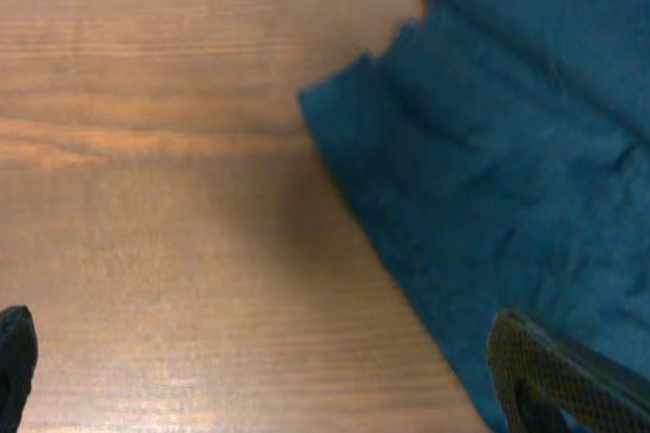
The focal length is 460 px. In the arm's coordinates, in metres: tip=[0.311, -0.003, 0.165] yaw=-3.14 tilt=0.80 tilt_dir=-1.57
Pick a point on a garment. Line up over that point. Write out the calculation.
Garment: pixel (516, 136)
Going straight down, the gripper lands at: (258, 351)
Offset right in the picture: about 0.162 m
Offset up in the picture: about 0.128 m
Picture right, in the arm's axes = (cos(yaw), sin(yaw)) = (cos(-3.14), sin(-3.14)) = (-1.000, -0.002)
Picture up, in the arm's axes = (-sin(yaw), cos(yaw)) = (0.002, -1.000)
Move = offset right * picture right + offset up * picture up = 0.162 * (-1.000, -0.002) + 0.128 * (0.002, -1.000) = (-0.162, -0.128) m
Target = tip + move = (0.311, -0.003) + (-0.162, -0.128) = (0.149, -0.131) m
Distance to move = sqrt((-0.162)^2 + (-0.128)^2) = 0.206 m
Lined up to begin with (within 0.02 m)? 0.206 >= 0.02, so no
